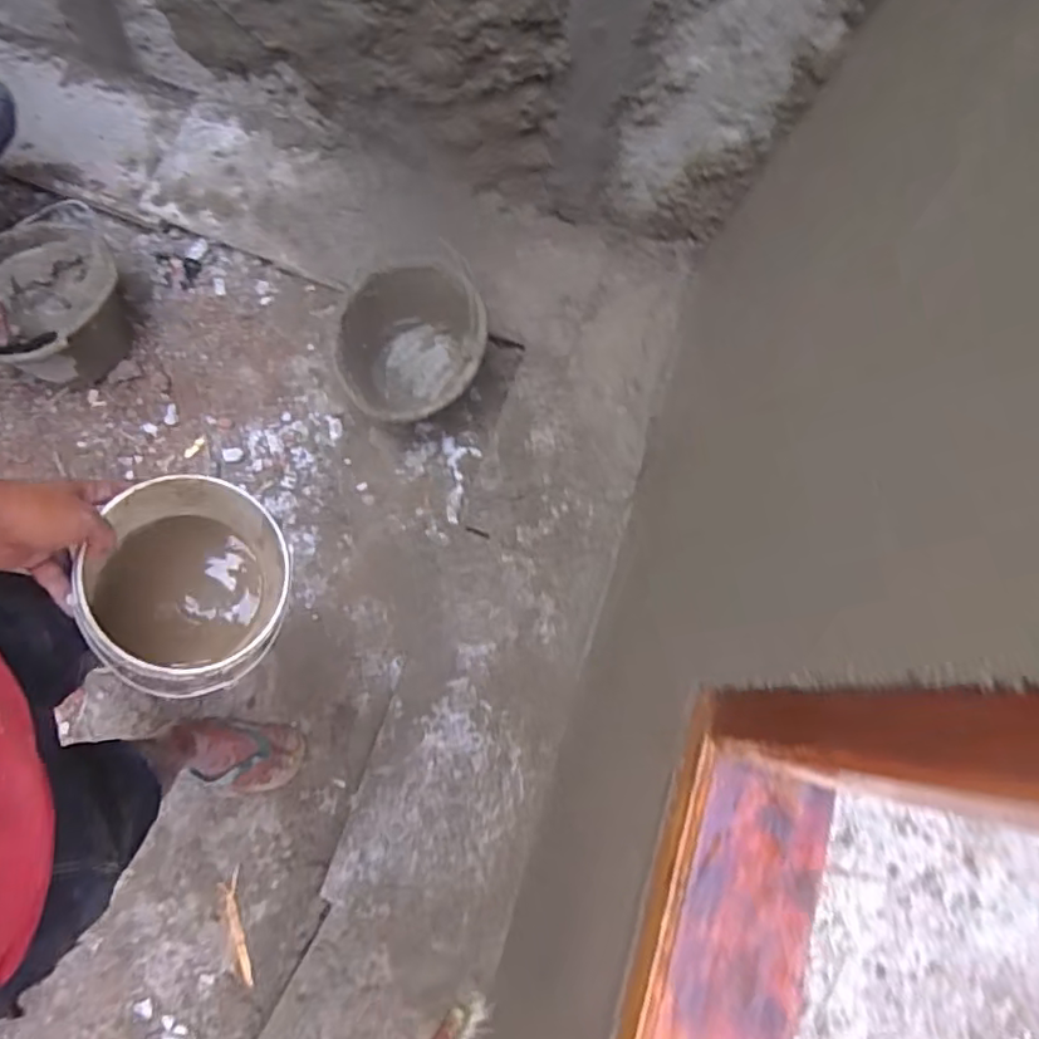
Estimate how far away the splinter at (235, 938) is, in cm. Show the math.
Opposite edges: (229, 878), (248, 990)
Actual size ~ 18.6 cm
Size in the image = sqrt((248 - 229)**2 + (990 - 878)**2) = 114 px
Focal length ~ 730 px
Distance from the camera = focal length * actual size / size in the image = 730 * 18.6 / 114 = 119.1 cm
